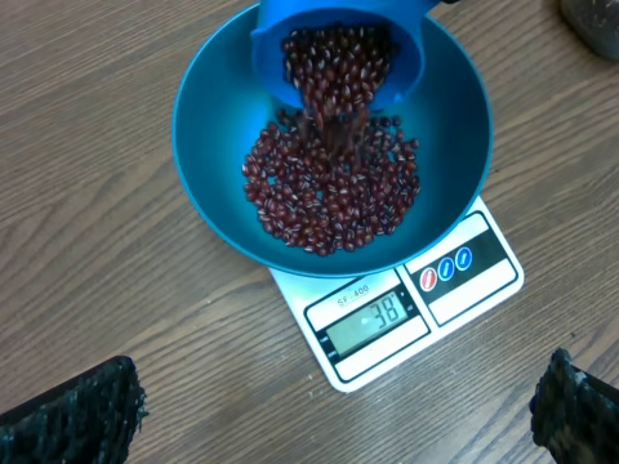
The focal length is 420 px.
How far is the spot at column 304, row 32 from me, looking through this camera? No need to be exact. approx. 20 centimetres
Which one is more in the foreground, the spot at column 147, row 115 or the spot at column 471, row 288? the spot at column 471, row 288
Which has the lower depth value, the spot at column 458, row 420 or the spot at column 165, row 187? the spot at column 458, row 420
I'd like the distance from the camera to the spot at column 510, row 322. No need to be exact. approx. 28 centimetres
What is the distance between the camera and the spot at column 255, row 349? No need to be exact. approx. 29 centimetres
